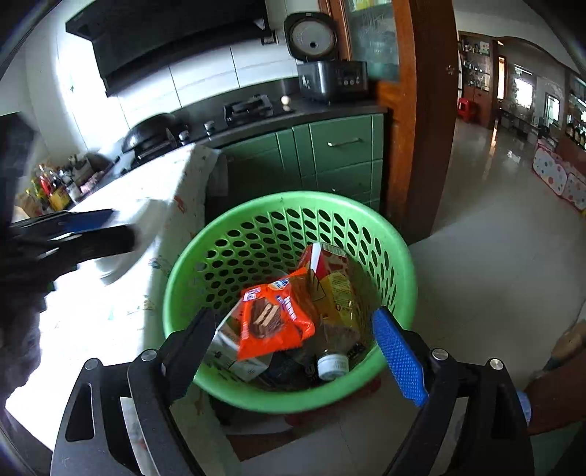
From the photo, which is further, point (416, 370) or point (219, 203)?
point (219, 203)

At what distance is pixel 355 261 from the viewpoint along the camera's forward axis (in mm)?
313

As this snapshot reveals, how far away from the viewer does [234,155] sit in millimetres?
701

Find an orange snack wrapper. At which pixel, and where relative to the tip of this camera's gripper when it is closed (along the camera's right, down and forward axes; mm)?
(275,323), offset (-16, 28, 60)

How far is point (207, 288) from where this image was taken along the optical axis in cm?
28.7

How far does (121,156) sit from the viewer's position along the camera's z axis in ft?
2.486

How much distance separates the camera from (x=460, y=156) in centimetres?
183.1

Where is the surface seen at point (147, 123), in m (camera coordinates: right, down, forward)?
(-0.620, -0.539, 0.703)

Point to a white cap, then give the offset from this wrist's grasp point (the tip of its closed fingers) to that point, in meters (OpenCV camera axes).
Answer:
[330, 363], offset (0.035, 0.071, 0.063)

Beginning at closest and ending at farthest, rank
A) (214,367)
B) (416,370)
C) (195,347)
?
1. (416,370)
2. (195,347)
3. (214,367)

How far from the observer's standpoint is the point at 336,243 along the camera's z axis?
0.330 m

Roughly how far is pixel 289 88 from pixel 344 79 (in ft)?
1.423

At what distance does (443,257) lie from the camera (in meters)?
1.058

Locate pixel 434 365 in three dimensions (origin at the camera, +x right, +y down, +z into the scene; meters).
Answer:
(0.052, 0.043, 0.063)

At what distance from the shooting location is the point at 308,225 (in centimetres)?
33.2

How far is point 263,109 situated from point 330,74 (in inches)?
12.39

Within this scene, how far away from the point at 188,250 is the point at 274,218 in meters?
0.131

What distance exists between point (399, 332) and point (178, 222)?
13.78 inches

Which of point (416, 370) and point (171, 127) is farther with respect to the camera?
point (171, 127)
